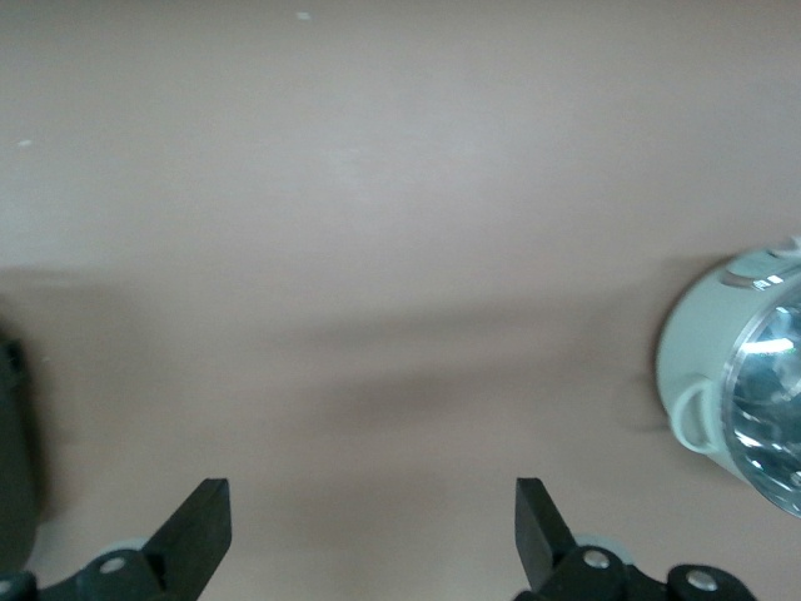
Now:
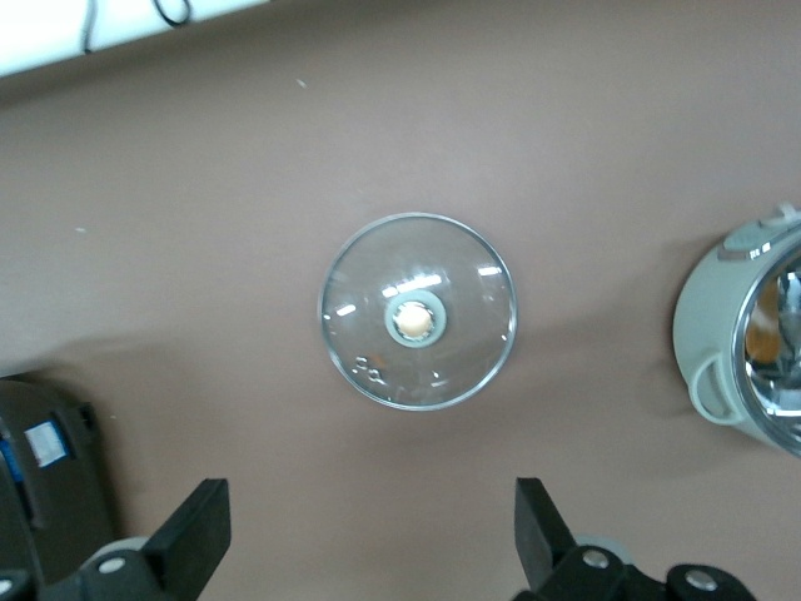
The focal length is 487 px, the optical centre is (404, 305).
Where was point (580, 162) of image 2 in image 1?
[594, 154]
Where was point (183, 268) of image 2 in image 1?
[143, 205]
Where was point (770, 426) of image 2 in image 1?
[743, 461]
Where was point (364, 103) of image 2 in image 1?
[371, 49]
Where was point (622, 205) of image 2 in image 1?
[630, 208]
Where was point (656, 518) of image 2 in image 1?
[607, 530]
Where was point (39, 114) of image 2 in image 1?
out of view
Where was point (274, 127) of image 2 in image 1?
[266, 59]
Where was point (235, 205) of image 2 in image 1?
[211, 143]
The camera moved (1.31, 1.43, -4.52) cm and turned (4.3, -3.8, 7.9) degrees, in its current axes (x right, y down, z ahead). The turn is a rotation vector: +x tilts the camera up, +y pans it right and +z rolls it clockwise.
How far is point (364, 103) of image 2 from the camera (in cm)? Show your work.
Same point in image 1: (371, 49)
Lens distortion: small
With the camera's turn undone = (371, 49) rotated by (-4.3, 3.8, -7.9) degrees = (373, 99)
Parallax in x = 373 - 364 = 9 px, too small to triangulate
Depth by eye: about 56.5 cm
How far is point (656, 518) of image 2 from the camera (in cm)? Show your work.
Same point in image 1: (607, 530)
Lens distortion: small
With the camera's turn undone = (607, 530) rotated by (-4.3, 3.8, -7.9) degrees = (689, 549)
Parallax in x = 689 - 656 = 33 px
Pixels from centre = 689 - 404 = 285 px
Depth = (focal length * move right - pixels from centre * move ahead) / parallax = (487 * 1.31 - 285 * (-4.52)) / 33 = (637.97 - (-1288.2)) / 33 = 1926.17 / 33 = 58.4 cm
